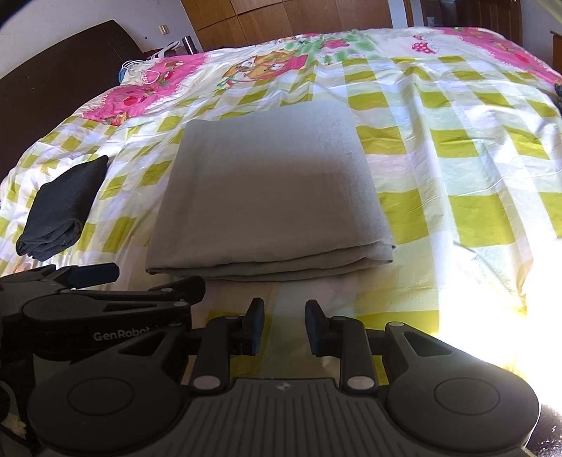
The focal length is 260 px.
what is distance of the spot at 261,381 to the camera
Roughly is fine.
2 inches

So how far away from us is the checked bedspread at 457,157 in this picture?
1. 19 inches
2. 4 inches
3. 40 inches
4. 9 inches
4

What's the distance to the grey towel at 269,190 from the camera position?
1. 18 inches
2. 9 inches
2

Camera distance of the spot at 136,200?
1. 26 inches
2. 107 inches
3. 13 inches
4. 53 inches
3

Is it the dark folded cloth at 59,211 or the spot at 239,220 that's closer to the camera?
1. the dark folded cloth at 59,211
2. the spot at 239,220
2

